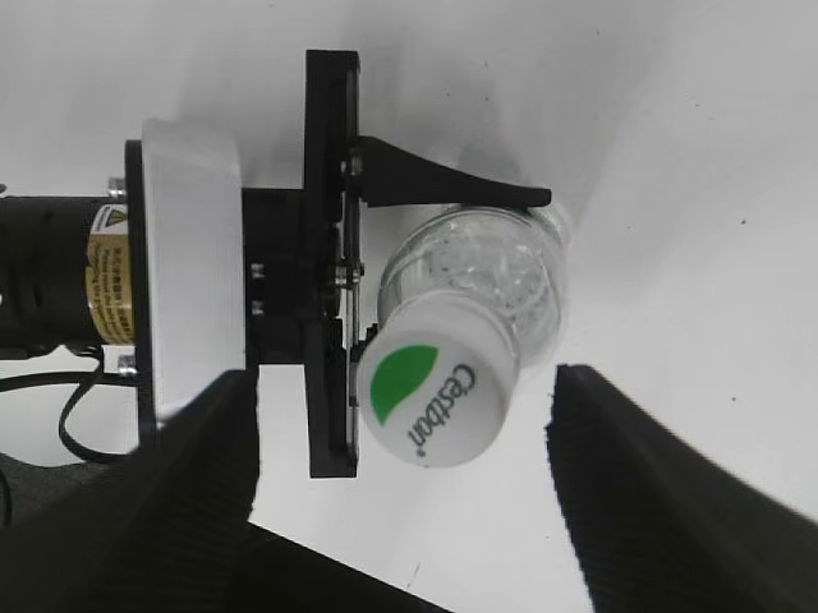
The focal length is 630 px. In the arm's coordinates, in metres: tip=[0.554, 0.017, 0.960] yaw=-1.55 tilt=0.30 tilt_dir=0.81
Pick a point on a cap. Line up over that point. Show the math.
Cap: pixel (435, 390)
Where the gripper would land: (413, 399)
Offset right in the picture ≈ 0.004 m
Offset up in the picture ≈ 0.003 m
Picture right, in the arm's axes = (cos(yaw), sin(yaw)) = (cos(-1.55), sin(-1.55)) = (0.021, -1.000)
Picture up, in the arm's axes = (-sin(yaw), cos(yaw)) = (1.000, 0.021)
Move = offset right × picture right + offset up × picture up = 0.004 × (0.021, -1.000) + 0.003 × (1.000, 0.021) = (0.003, -0.004) m
Goal = tip + move = (0.554, 0.017) + (0.003, -0.004) = (0.557, 0.013) m
Distance to move = √(0.003² + (-0.004)²) = 0.005 m
Lined up already (within 0.02 m)? 0.005 < 0.02, so yes
